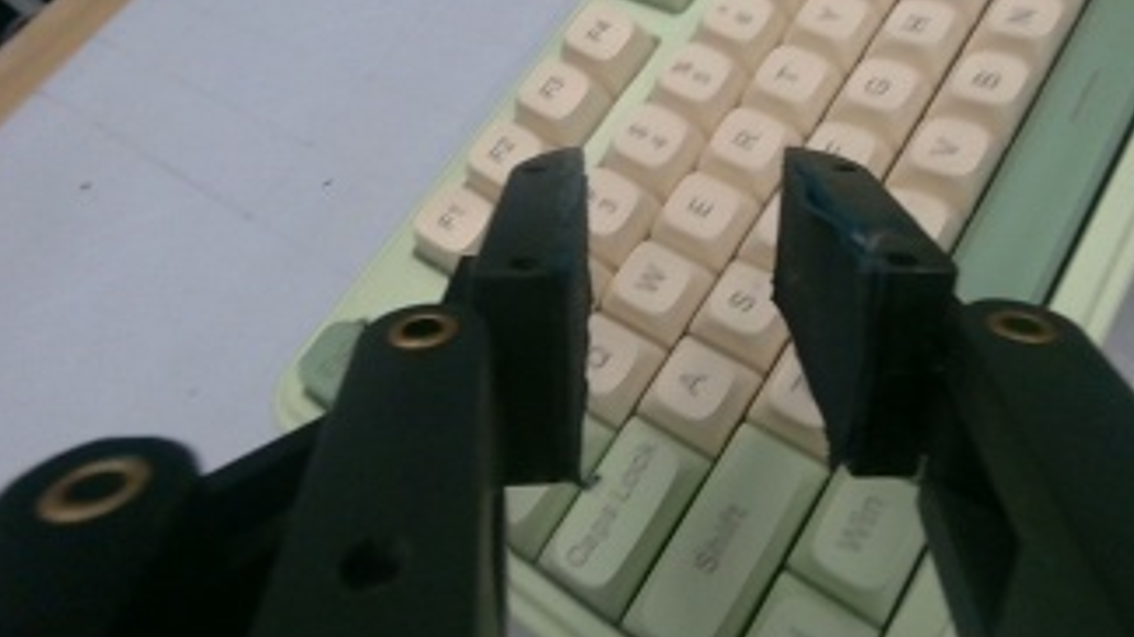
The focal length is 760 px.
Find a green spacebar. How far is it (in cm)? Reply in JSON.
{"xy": [1062, 148], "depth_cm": 14.5}
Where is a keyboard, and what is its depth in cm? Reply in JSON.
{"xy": [957, 12], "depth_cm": 16.7}
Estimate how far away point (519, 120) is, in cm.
17.7
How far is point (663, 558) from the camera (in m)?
0.129
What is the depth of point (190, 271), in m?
0.234
